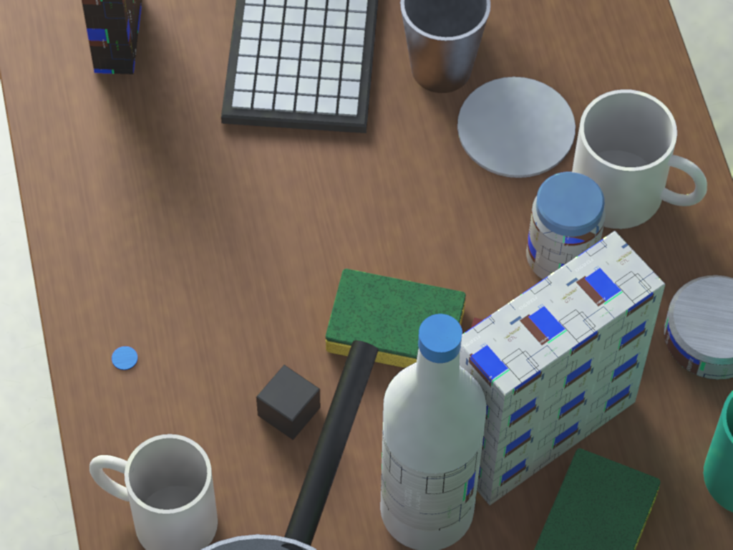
The depth at the jar at column 564, row 221 is 181 centimetres.
The depth at the spot at pixel column 583, row 273 is 167 centimetres.
The depth at the mug at column 632, row 143 is 194 centimetres.
The depth at the spot at pixel column 273, row 56 is 199 centimetres.
The depth at the coaster at column 516, row 127 is 197 centimetres.
The depth at the spot at pixel column 635, row 533 is 175 centimetres.
